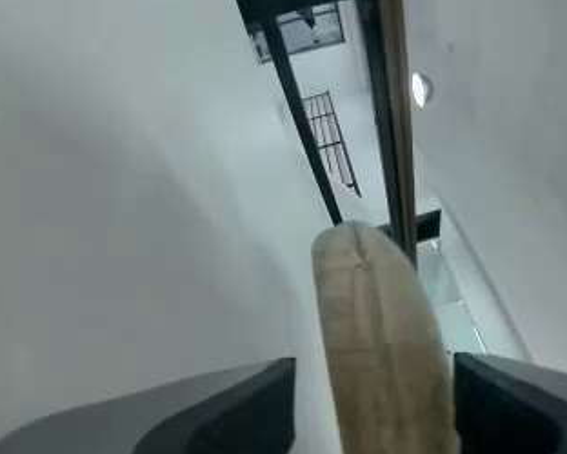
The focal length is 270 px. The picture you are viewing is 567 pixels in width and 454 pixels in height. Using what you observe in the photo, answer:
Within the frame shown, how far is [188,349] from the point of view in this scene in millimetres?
122

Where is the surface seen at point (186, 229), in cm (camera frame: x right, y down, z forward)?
(-5.4, 0.1, 15.6)

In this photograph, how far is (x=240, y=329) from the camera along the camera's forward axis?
6.78 inches

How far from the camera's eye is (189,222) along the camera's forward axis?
16.1 centimetres

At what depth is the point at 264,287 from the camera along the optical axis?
23.2cm

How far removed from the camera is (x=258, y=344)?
0.187m

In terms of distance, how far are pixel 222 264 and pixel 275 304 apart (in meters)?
0.079

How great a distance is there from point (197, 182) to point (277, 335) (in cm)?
13.1

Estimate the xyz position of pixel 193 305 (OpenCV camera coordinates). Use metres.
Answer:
(-0.046, 0.039, 0.139)

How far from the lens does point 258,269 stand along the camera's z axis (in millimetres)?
233

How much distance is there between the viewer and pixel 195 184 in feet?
0.586

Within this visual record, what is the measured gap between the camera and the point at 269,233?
0.945ft

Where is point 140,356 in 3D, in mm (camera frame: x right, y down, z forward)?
(-54, 46, 97)

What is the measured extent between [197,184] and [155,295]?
85mm

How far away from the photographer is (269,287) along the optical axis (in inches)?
9.54
